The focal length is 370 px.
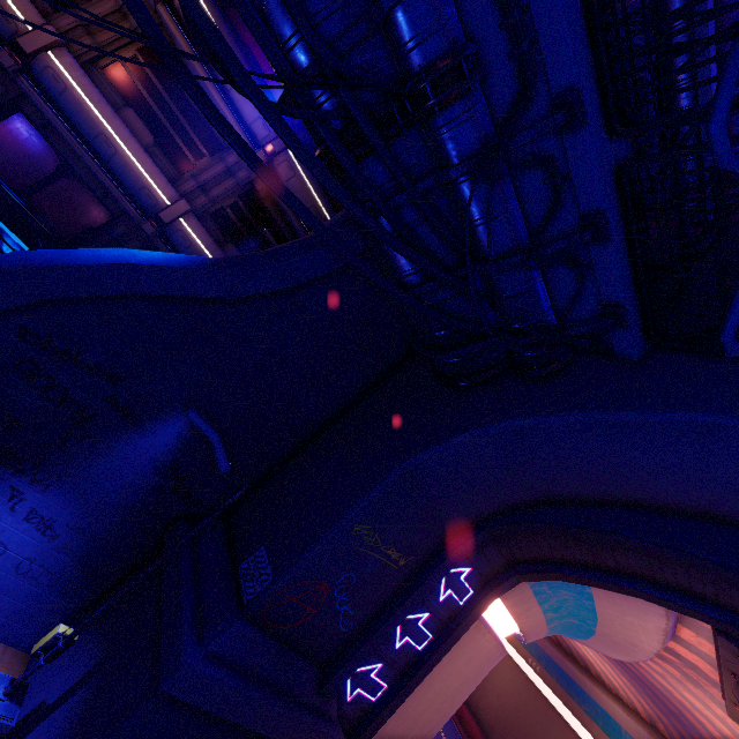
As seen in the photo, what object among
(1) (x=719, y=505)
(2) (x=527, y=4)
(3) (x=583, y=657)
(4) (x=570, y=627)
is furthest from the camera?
(3) (x=583, y=657)

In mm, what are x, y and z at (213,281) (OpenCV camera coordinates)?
(-3065, -1730, 7238)

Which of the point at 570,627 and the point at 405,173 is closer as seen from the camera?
the point at 405,173

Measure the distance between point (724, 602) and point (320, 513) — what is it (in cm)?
757

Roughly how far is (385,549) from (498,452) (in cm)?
299

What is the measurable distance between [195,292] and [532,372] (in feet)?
21.7

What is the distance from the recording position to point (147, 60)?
1232 cm

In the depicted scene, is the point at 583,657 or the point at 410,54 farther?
the point at 583,657

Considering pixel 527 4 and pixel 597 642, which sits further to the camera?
pixel 597 642

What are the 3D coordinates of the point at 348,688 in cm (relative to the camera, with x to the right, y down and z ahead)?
(-46, 682, 790)

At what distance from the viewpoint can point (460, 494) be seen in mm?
7695

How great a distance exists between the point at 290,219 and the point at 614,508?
46.6 ft

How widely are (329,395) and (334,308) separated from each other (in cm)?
218

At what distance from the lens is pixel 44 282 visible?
6117mm

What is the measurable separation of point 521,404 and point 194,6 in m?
6.93

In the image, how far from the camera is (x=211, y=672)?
558cm

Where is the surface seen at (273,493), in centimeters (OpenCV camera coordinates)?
(-221, 285, 848)

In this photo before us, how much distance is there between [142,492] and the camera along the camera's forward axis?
26.0ft

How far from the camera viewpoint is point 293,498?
314 inches

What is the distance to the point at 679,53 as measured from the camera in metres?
3.61

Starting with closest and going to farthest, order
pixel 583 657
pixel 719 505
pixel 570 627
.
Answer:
pixel 719 505, pixel 570 627, pixel 583 657

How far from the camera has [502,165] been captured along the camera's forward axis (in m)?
5.25

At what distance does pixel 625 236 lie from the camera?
5.14 m
